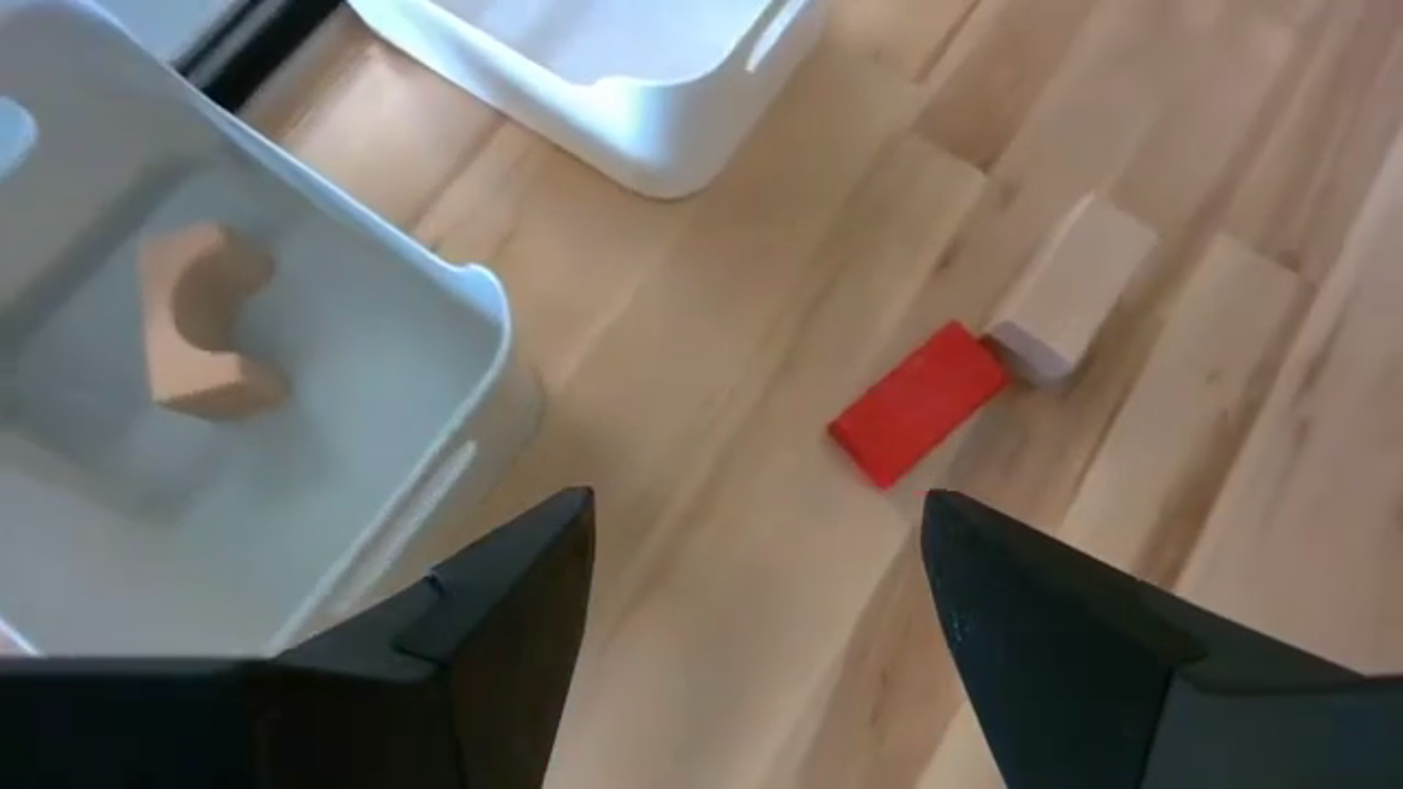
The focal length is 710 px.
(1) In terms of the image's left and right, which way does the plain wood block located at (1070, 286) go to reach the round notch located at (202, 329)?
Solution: left
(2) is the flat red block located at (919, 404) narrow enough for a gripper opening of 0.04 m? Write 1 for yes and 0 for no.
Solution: 1
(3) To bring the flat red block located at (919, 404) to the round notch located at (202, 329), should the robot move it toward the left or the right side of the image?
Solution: left
